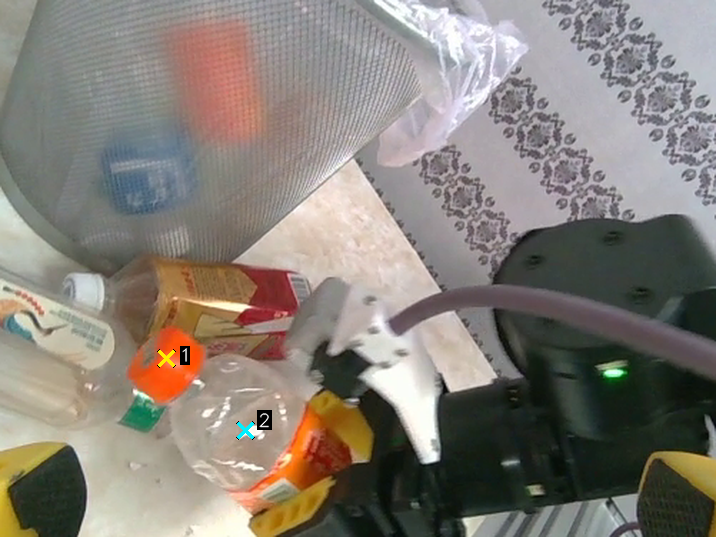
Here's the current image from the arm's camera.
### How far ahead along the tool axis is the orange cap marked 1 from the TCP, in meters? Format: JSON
{"value_m": 0.125}

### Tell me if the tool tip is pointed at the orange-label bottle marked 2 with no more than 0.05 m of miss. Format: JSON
{"value": false}

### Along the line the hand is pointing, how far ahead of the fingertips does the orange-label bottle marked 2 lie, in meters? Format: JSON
{"value_m": 0.125}

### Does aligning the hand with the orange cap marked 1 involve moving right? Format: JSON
{"value": false}

